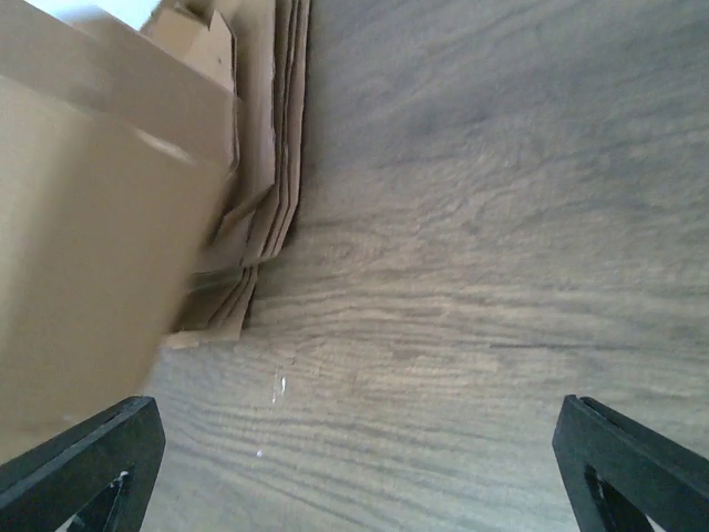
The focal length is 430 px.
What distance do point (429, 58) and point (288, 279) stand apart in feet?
0.733

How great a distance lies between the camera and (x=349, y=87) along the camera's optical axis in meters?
0.406

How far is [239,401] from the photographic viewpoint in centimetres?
40.5

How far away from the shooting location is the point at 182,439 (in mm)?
455

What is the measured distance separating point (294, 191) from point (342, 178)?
0.057 meters

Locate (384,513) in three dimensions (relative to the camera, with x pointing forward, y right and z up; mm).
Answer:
(281, 21, -162)

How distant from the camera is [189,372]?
474mm

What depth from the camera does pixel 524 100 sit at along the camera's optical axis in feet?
0.927

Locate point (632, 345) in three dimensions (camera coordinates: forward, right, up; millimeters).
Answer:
(213, 139, -39)

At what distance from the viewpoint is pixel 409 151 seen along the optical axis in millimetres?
338

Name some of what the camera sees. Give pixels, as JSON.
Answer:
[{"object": "blank", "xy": [78, 244]}]

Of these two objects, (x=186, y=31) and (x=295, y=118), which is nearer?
(x=295, y=118)

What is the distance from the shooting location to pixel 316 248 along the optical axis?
0.384 metres

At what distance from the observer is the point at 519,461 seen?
0.235m

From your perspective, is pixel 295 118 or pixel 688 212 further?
pixel 295 118

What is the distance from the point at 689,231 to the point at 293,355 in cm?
28.7

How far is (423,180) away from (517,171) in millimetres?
71

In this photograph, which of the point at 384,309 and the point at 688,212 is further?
the point at 384,309
